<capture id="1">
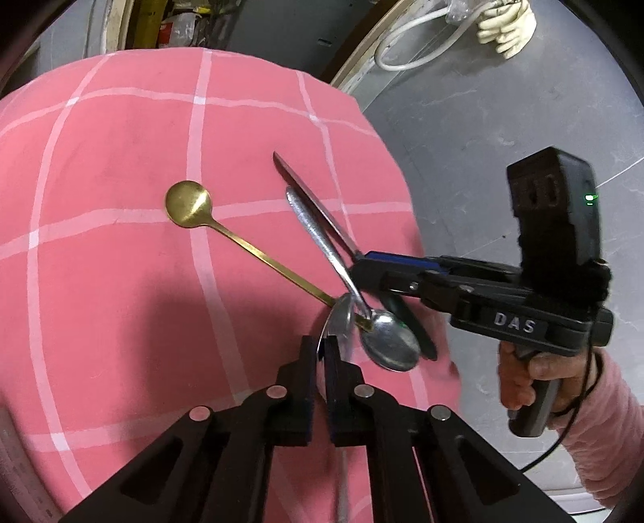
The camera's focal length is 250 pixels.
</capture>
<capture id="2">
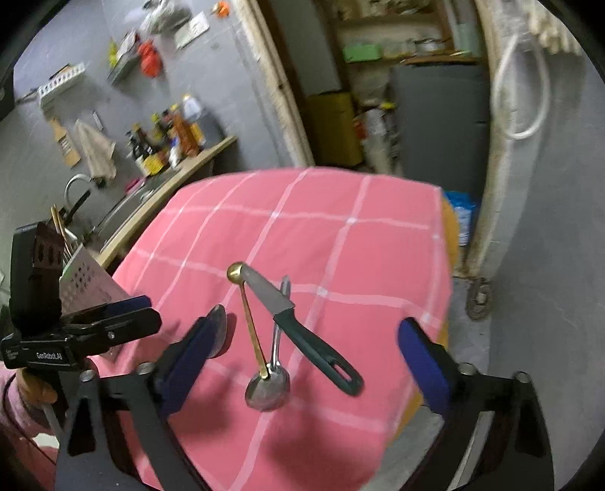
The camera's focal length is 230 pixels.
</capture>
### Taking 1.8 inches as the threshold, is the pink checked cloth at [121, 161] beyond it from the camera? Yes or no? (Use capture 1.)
Yes.

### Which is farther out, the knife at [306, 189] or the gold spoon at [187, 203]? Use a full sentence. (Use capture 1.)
Between the gold spoon at [187, 203] and the knife at [306, 189], the one that lies farther from the camera is the knife.

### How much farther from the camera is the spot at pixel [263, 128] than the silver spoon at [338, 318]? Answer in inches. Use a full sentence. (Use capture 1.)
The spot at pixel [263, 128] sits deeper in the scene than the silver spoon at [338, 318], by 0.9 inches.

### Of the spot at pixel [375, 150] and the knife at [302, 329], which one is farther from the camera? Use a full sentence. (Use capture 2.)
Of the knife at [302, 329] and the spot at pixel [375, 150], the camera is farther from the spot at pixel [375, 150].

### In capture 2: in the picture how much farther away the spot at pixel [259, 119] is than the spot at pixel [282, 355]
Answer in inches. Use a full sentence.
Subtracting the depth of the spot at pixel [282, 355] from that of the spot at pixel [259, 119] gives 21.3 inches.

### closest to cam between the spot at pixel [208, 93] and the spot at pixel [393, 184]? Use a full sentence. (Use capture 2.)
Of the spot at pixel [208, 93] and the spot at pixel [393, 184], the shallower in depth is the spot at pixel [393, 184].

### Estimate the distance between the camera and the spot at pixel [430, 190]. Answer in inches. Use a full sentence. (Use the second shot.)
The distance from the camera to the spot at pixel [430, 190] is 10.7 inches.

